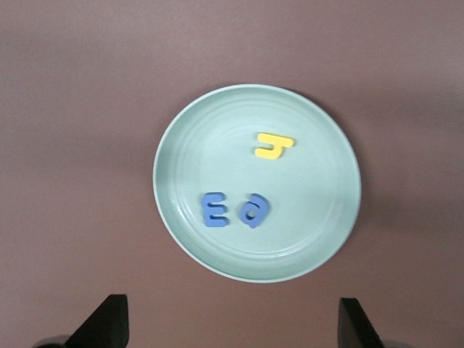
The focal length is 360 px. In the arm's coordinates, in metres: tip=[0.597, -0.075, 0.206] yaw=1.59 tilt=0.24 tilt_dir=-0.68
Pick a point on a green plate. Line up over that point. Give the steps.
Green plate: pixel (208, 155)
Where the gripper would land: (277, 187)
Gap right in the image ≈ -0.070 m
Gap up in the image ≈ 0.032 m
Image right, in the arm's axes = (cos(yaw), sin(yaw)) = (cos(1.59), sin(1.59)) = (-0.019, 1.000)
Image up, in the arm's axes = (-sin(yaw), cos(yaw)) = (-1.000, -0.019)
Move = gap right × image right + gap up × image up = -0.070 × (-0.019, 1.000) + 0.032 × (-1.000, -0.019) = (-0.031, -0.071) m
Goal = tip + move = (0.597, -0.075) + (-0.031, -0.071) = (0.566, -0.146) m
Length of the move = √((-0.031)² + (-0.071)²) = 0.077 m
Lined up to begin with (within 0.02 m)? 0.077 ≥ 0.02, so no
